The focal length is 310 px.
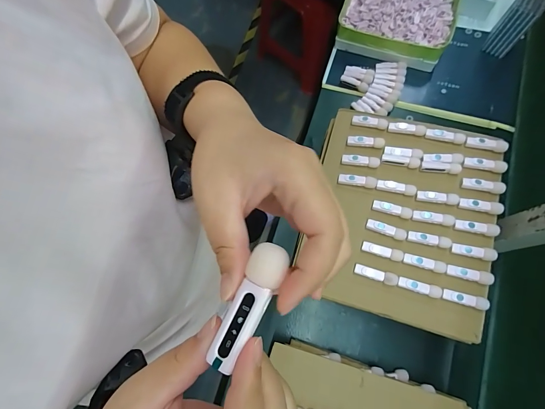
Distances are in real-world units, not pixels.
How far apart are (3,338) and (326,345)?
488 mm

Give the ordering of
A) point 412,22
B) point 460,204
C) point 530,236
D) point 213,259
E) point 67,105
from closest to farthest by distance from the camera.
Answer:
point 67,105, point 213,259, point 530,236, point 460,204, point 412,22

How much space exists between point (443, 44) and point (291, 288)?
70.0cm

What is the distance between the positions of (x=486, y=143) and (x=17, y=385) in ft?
2.12

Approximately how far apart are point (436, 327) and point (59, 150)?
0.51 m

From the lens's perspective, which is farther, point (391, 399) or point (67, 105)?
point (391, 399)

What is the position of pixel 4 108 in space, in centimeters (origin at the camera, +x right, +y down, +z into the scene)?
(-13.1, -4.7, 15.1)

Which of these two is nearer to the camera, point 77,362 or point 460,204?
point 77,362

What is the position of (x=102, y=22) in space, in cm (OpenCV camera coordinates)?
(-11.4, -12.2, 20.8)

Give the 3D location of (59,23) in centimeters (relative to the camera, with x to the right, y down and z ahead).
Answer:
(-12.4, -10.6, 18.0)

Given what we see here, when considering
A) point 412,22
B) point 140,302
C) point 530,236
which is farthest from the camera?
point 412,22

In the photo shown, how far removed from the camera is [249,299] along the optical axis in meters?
0.15

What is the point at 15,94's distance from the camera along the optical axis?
0.15 m

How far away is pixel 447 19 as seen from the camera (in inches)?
25.87

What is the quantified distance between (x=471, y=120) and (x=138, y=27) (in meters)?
0.65

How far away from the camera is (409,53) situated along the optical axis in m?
0.66

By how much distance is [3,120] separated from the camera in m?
0.15

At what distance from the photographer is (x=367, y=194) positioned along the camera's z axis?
536 mm

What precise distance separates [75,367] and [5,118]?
0.15 metres

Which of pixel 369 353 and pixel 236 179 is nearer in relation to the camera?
pixel 236 179

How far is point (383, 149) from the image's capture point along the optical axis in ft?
1.79

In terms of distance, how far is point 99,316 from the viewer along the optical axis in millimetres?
201

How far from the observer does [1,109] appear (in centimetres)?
15.0
